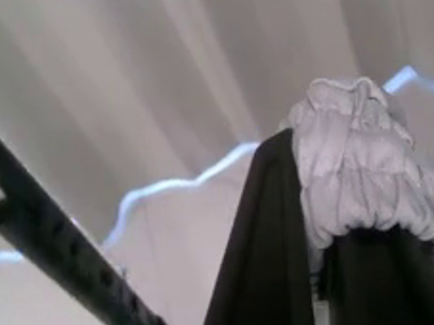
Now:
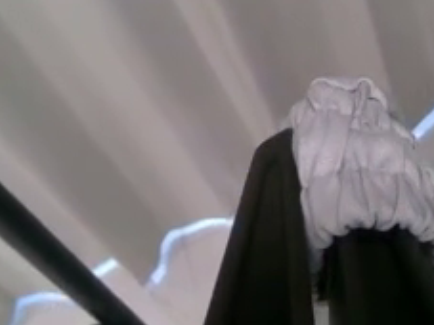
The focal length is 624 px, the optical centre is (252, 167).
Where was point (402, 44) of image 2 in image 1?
[364, 4]
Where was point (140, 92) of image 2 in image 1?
[98, 41]
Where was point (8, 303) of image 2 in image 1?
out of view
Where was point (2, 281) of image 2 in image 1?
out of view
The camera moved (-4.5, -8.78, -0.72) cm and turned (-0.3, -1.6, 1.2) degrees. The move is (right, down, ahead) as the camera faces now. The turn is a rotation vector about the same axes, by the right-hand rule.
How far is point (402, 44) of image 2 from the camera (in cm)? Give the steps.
Same point in image 1: (364, 4)
Lens distortion: small
Without the rotation = (364, 4) rotated by (0.3, 1.6, -1.2) degrees = (379, -3)
Disparity in y = -3 − 44 = -47 px
Pixels from centre = -3 − 167 = -170 px
Depth = (focal length × move down − pixels from centre × move ahead) / disparity = (624 × (-8.78) − (-170) × (-0.72)) / (-47) = (-5478.72 − 122.4) / (-47) = -5601.12 / (-47) = 119.2 cm
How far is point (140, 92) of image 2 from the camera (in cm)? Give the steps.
Same point in image 1: (98, 41)
Lens distortion: small
Without the rotation = (98, 41) rotated by (0.3, 1.6, -1.2) degrees = (114, 41)
Disparity in y = 41 − 92 = -51 px
Pixels from centre = 41 − 167 = -126 px
Depth = (focal length × move down − pixels from centre × move ahead) / disparity = (624 × (-8.78) − (-126) × (-0.72)) / (-51) = (-5478.72 − 90.72) / (-51) = -5569.44 / (-51) = 109.2 cm
